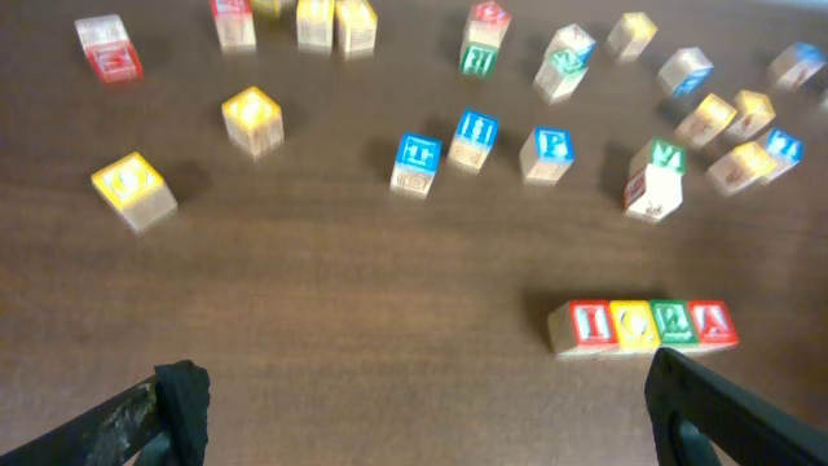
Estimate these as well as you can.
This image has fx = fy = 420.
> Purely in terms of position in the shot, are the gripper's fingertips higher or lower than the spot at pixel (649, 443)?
higher
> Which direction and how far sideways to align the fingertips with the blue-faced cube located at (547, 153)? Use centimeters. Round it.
right 11
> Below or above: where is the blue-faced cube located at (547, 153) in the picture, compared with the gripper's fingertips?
above
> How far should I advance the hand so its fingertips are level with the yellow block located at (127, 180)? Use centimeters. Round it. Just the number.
17
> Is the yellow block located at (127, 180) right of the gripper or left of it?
left
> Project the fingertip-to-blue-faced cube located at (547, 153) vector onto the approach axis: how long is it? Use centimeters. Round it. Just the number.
26
